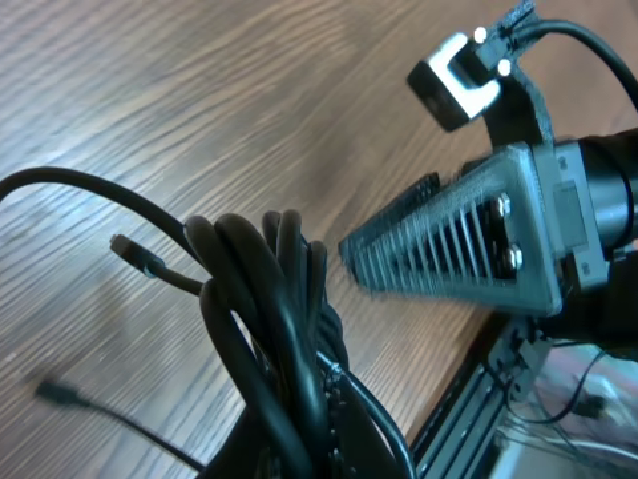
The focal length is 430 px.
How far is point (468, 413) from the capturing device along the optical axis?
400 mm

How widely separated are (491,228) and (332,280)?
202 mm

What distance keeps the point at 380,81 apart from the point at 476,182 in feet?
0.902

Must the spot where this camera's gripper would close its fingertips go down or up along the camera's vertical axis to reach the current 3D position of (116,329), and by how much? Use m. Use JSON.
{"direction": "down", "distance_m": 0.025}

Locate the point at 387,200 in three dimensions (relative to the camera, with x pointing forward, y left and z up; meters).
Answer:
(0.404, -0.064, 0.036)

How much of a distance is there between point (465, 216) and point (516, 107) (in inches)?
2.93

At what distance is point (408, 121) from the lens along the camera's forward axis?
427 millimetres

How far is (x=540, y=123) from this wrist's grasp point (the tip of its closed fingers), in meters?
0.176

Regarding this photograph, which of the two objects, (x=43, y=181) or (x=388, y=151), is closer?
(x=43, y=181)

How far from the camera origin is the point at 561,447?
1.440 metres

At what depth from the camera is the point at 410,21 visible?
44.3cm

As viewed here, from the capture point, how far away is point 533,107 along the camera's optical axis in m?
0.203

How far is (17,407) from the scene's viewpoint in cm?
25.0

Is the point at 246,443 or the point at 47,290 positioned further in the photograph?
the point at 47,290

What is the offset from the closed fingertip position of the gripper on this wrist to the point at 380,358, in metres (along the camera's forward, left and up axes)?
(0.286, -0.056, -0.071)

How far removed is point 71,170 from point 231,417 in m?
0.201

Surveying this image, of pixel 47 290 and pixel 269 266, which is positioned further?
pixel 47 290

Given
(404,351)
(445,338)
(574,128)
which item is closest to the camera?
(404,351)

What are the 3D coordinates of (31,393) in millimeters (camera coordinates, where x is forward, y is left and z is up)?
(254, 172, -92)

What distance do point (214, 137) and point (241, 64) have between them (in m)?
0.067

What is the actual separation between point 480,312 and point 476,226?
0.994ft

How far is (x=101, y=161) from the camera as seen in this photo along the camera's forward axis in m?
0.286

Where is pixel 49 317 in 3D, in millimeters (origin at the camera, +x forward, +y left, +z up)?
(263, 166, -48)

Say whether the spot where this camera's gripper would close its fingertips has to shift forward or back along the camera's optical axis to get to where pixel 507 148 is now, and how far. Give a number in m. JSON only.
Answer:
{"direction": "forward", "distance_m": 0.075}

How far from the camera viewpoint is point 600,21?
2.080 feet

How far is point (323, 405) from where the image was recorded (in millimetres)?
75

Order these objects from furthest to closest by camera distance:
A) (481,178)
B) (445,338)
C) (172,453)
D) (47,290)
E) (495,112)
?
(445,338) > (172,453) > (47,290) > (495,112) > (481,178)
